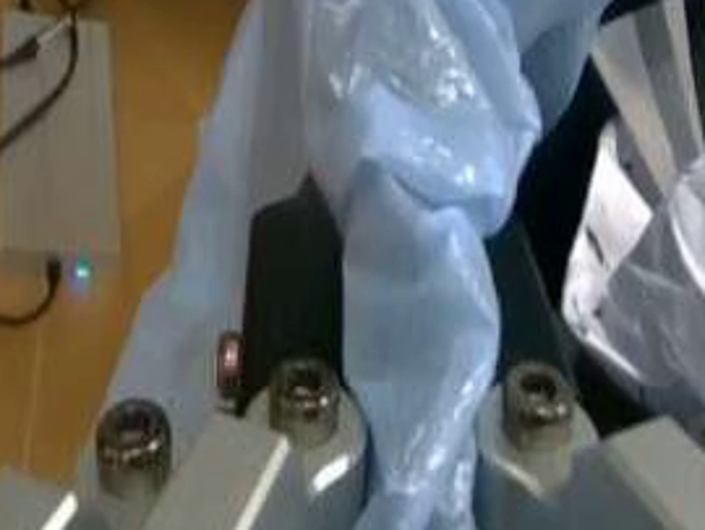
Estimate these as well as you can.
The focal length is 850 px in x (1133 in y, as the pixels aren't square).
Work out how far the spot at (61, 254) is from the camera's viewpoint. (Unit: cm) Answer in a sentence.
From where the picture was taken, the spot at (61, 254) is about 93.7 centimetres away.
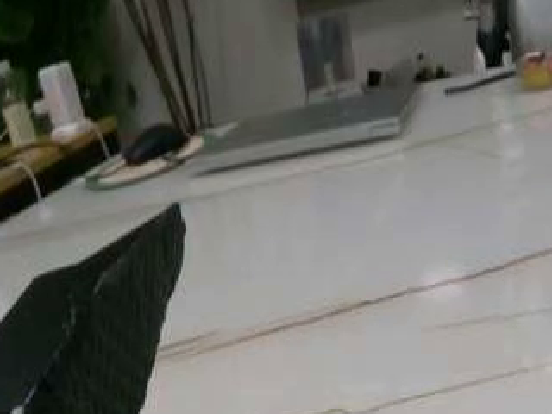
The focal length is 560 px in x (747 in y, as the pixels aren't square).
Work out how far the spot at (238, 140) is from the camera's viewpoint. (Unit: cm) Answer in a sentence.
From where the picture was taken, the spot at (238, 140) is about 81.4 centimetres away.
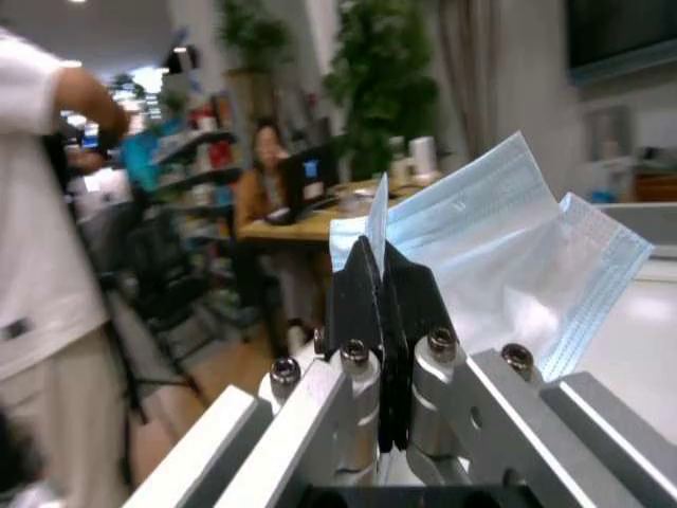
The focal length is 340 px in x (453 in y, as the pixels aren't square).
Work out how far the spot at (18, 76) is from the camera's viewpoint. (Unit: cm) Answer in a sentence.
From where the picture was taken, the spot at (18, 76) is about 76.7 centimetres away.
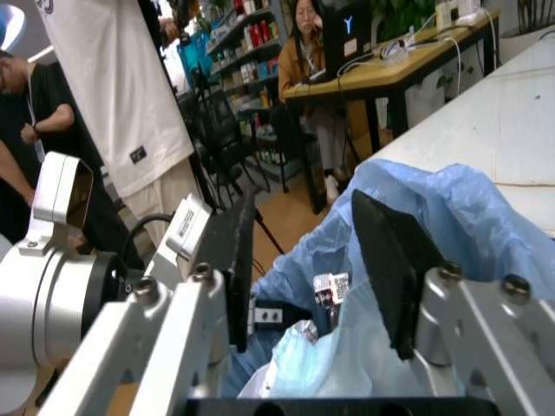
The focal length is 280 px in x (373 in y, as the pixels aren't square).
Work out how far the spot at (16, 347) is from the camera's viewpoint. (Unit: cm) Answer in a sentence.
From where the picture was taken, the spot at (16, 347) is about 18.3 centimetres away.
